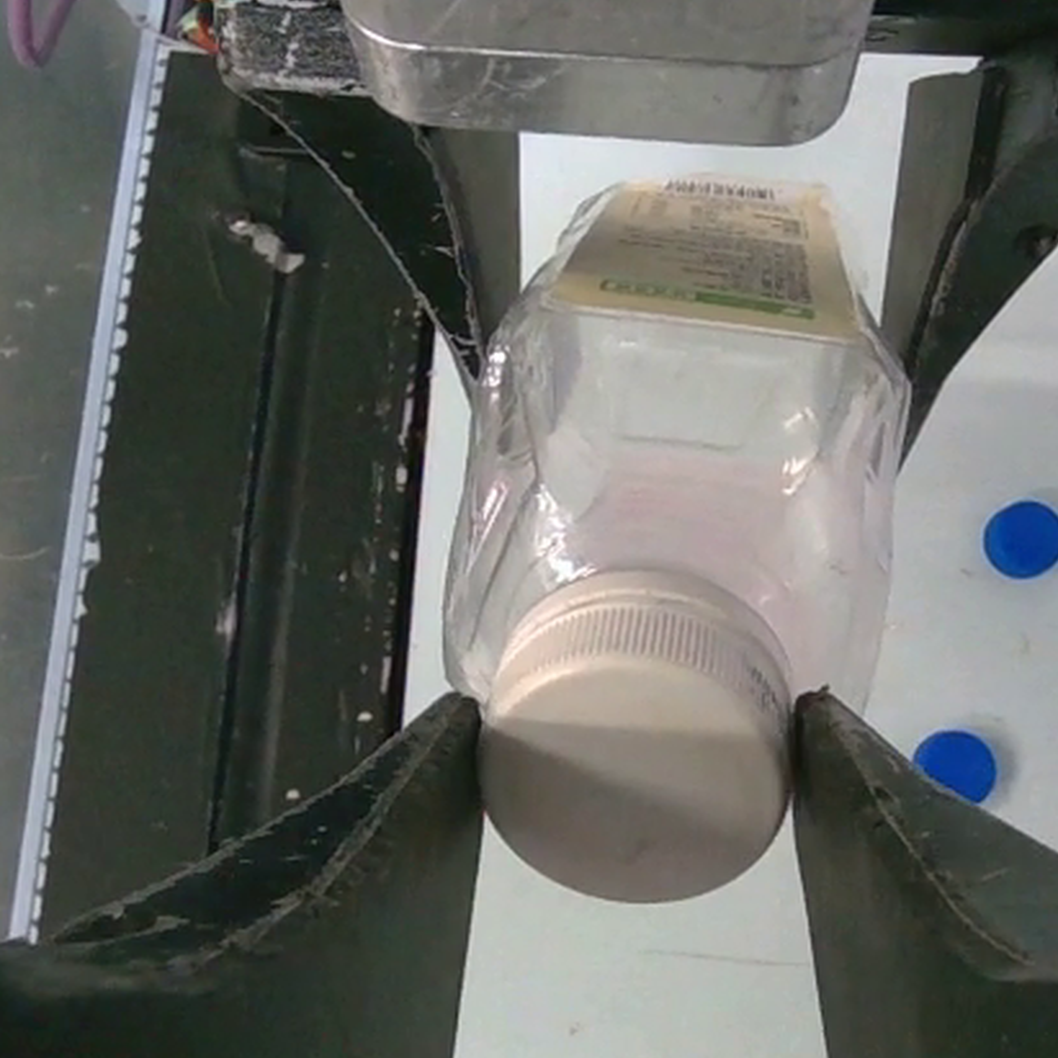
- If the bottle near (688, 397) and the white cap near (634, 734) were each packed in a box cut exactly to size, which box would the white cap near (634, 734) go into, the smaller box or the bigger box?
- the smaller box
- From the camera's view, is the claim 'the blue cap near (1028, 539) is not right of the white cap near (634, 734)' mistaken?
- yes
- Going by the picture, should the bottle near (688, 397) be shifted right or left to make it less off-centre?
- left
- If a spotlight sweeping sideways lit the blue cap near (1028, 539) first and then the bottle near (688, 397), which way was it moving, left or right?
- left
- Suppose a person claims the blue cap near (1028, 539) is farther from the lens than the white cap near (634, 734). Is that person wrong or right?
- right
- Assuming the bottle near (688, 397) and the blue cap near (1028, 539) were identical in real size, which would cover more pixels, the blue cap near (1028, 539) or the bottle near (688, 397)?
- the bottle
